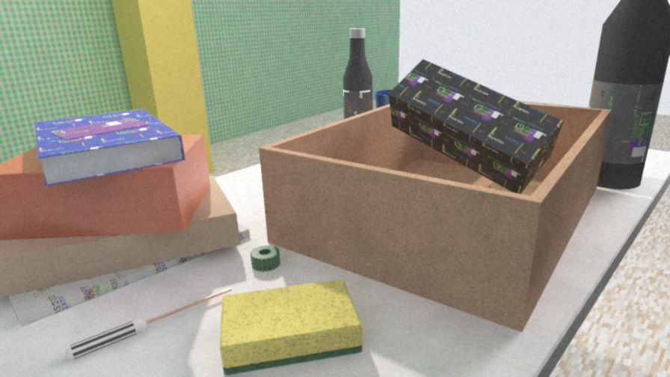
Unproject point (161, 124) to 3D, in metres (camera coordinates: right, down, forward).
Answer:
(-0.193, -0.071, 0.503)

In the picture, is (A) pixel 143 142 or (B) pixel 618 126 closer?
(A) pixel 143 142

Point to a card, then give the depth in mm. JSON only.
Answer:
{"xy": [98, 129], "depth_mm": 488}

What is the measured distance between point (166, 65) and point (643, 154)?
2.454 meters

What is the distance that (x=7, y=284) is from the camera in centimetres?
43.7

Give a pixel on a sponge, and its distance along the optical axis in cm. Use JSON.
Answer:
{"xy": [288, 326], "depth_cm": 35.9}

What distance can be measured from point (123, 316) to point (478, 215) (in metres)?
0.335

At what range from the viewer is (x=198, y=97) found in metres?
2.756

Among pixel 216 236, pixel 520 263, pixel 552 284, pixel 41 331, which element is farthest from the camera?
pixel 216 236

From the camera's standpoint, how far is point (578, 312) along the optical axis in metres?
0.410

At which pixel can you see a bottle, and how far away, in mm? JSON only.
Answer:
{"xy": [357, 77], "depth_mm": 886}

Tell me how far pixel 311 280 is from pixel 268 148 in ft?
0.503

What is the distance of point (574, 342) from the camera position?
1352mm

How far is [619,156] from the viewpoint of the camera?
0.661 meters

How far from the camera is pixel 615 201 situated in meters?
0.636

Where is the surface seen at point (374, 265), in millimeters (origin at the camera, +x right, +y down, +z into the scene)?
(40, 78, 461)

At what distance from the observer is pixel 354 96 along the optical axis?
0.899m

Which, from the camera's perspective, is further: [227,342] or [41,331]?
[41,331]

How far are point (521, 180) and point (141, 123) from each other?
17.63 inches

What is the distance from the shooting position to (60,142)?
1.448 ft

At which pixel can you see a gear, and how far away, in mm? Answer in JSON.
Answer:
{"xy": [265, 258], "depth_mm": 484}
